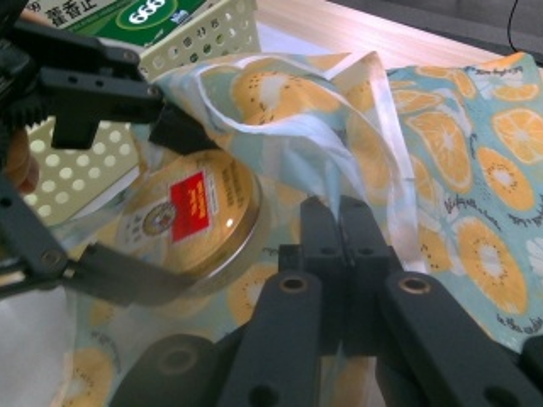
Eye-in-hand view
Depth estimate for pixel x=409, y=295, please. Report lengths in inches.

Its depth is about 2.6 inches.

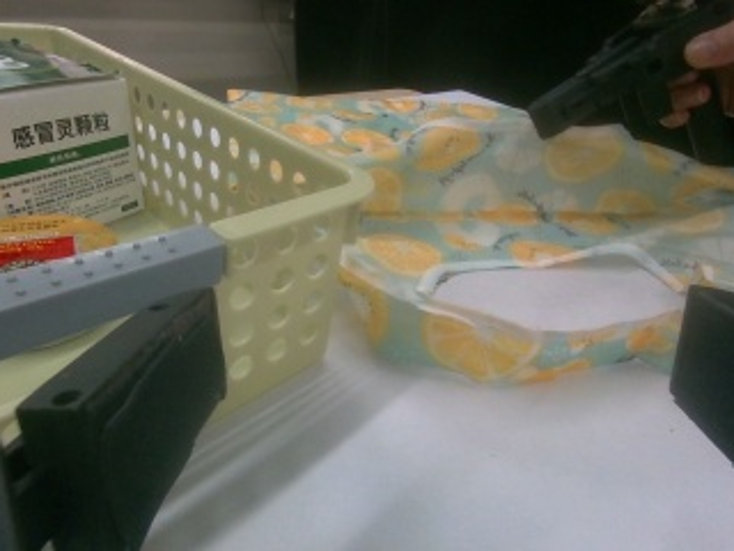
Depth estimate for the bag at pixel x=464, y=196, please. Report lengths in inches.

Its depth is about 13.4 inches.

